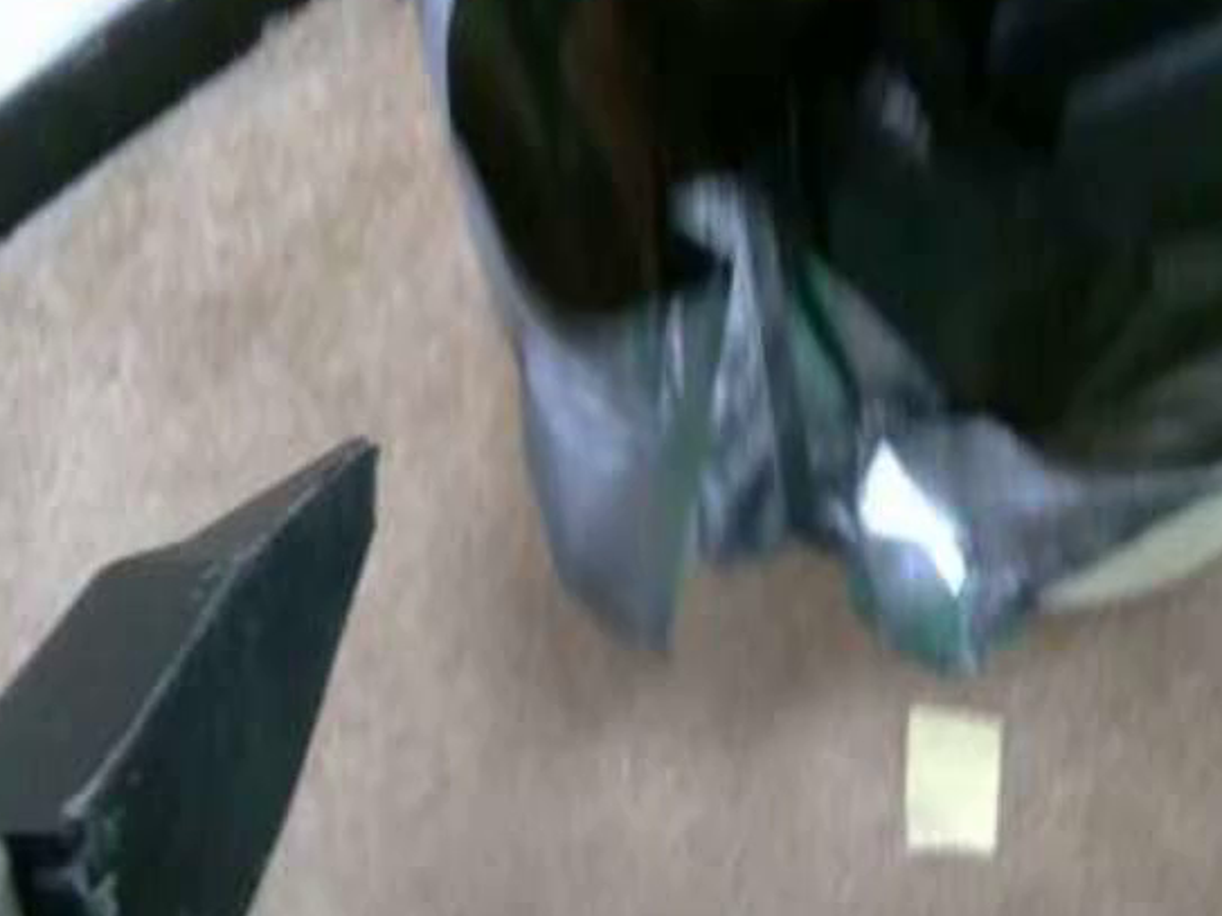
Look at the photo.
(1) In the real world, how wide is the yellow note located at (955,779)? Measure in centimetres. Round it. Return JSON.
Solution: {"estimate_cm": 4}
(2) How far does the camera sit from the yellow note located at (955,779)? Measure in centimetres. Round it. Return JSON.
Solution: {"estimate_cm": 43}
